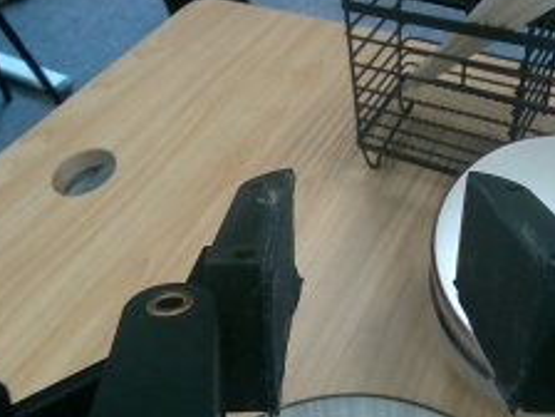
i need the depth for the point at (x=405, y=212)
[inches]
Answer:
Close to 13.5 inches.
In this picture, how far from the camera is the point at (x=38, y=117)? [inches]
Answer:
Looks like 61.7 inches.
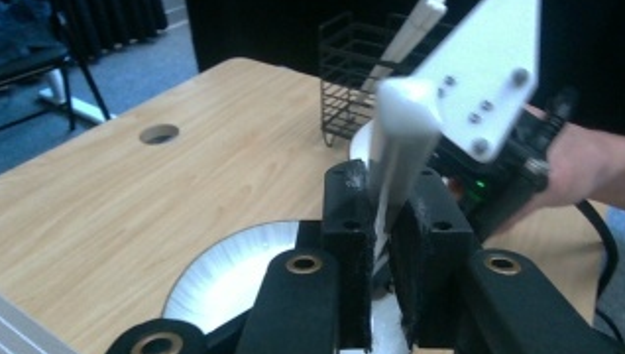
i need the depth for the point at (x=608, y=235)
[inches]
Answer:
Close to 14.8 inches.
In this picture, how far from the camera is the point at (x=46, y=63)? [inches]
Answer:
Looks like 50.7 inches.
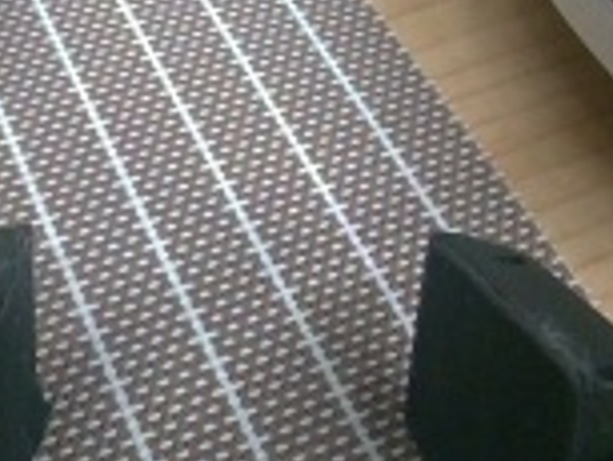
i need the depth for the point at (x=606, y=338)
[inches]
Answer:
Close to 2.9 inches.
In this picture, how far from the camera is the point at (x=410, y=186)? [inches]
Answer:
Looks like 5.1 inches.
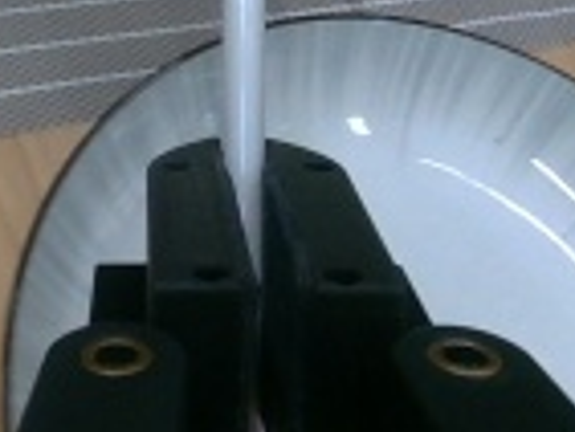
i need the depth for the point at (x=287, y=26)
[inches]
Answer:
Close to 8.1 inches.
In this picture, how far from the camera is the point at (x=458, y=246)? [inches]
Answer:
Looks like 9.0 inches.
